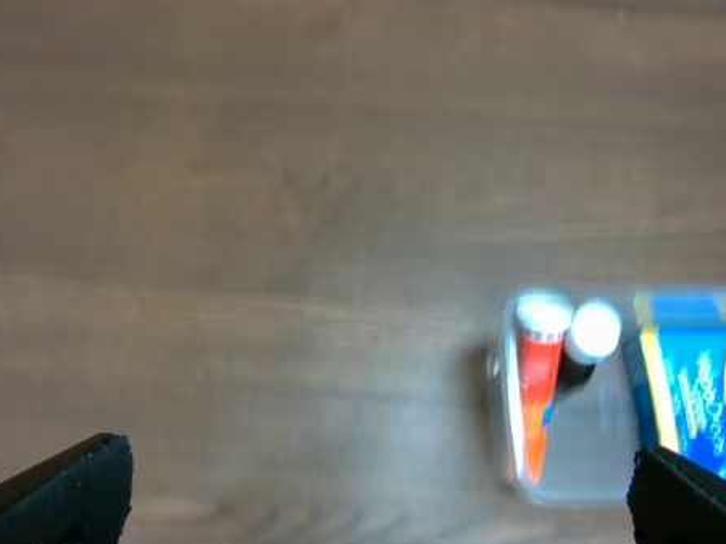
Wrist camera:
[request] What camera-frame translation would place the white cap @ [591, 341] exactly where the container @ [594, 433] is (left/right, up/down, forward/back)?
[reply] right: 0.039 metres, down: 0.084 metres, forward: 0.088 metres
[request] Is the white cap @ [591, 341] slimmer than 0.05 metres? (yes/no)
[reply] yes
